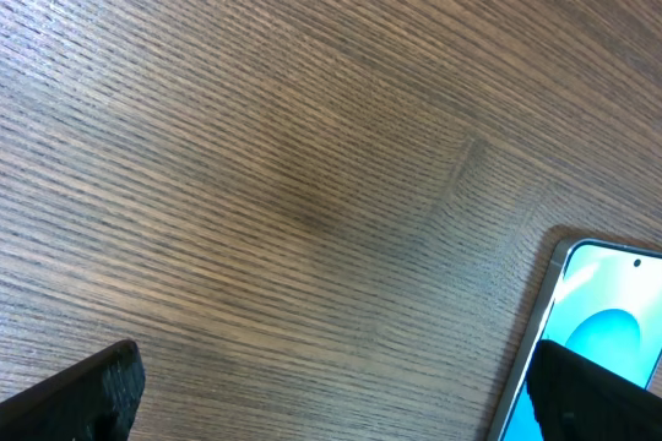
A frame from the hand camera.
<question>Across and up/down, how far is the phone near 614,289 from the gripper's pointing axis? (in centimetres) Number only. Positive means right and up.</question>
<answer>(11.2, -2.3)</answer>
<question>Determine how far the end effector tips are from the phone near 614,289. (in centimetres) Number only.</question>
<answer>13.0</answer>
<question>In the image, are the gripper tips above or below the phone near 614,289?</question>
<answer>below</answer>
